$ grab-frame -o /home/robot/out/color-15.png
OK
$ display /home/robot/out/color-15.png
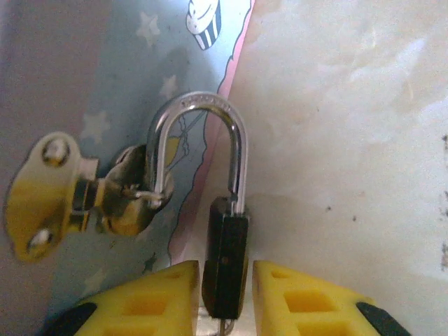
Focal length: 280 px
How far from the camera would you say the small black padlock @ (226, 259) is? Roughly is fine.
Its depth is about 78 millimetres.
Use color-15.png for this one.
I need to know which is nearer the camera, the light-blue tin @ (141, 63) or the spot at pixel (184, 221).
The light-blue tin @ (141, 63) is closest.
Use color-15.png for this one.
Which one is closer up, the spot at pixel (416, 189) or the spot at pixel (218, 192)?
The spot at pixel (416, 189).
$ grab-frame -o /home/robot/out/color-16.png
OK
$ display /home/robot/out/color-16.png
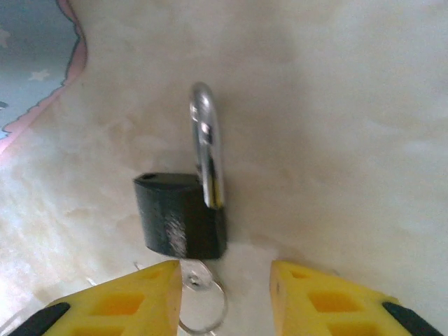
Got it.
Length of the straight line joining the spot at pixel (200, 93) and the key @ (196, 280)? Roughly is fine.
It comes to 79 millimetres.
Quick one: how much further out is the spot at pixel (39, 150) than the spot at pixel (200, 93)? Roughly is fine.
Estimated 62 millimetres.
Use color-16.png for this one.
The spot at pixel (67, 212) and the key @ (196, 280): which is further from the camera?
The spot at pixel (67, 212), I'd say.
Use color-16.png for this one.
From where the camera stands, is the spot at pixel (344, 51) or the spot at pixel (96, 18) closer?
It's the spot at pixel (344, 51).
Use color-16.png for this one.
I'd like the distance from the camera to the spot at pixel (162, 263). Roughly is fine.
Its depth is about 87 millimetres.
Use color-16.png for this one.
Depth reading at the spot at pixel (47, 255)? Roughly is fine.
About 180 millimetres.
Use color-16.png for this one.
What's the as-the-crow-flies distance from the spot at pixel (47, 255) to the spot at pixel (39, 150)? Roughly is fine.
Roughly 78 millimetres.
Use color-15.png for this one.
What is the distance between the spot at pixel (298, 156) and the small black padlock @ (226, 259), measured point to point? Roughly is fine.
Estimated: 42 millimetres.
